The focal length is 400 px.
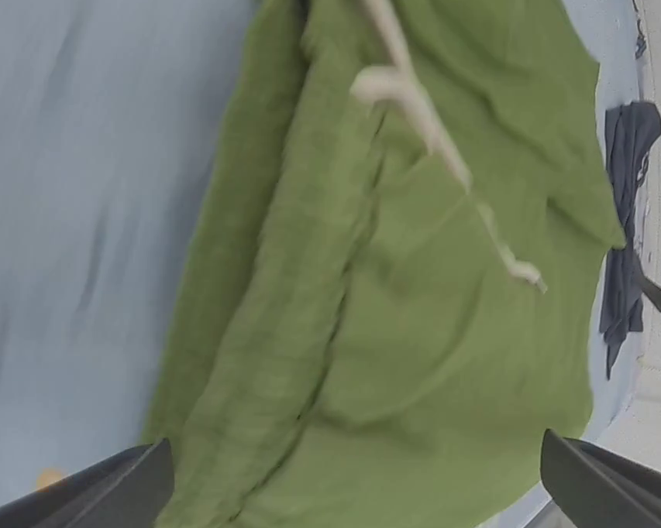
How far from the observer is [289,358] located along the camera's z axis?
0.342 ft

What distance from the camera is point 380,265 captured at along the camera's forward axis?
119 millimetres

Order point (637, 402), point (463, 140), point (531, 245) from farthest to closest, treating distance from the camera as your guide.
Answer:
point (637, 402) → point (531, 245) → point (463, 140)

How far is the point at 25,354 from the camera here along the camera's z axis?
90 millimetres

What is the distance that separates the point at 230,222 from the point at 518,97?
176mm

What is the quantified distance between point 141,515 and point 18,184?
0.274 feet

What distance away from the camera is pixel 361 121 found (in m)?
0.107

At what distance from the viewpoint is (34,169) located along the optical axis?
0.089 meters

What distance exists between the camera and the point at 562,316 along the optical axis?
1.112 feet

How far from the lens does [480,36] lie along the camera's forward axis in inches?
6.49

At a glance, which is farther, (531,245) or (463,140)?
(531,245)

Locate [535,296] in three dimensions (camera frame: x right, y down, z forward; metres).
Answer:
(0.150, 0.025, 0.274)

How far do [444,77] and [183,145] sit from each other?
117 millimetres

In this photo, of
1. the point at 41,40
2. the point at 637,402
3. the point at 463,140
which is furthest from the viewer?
the point at 637,402

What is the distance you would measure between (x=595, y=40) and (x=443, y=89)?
534mm

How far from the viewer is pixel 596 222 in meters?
0.343

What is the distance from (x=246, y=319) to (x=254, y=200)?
31 mm

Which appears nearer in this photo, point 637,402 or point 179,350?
point 179,350

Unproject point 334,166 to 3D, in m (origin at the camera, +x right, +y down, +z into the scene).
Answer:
(0.001, -0.025, 0.103)

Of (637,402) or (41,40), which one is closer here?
(41,40)

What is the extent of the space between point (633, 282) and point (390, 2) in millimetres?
690

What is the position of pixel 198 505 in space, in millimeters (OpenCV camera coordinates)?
(-39, 70, 104)

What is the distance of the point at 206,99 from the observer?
0.119m
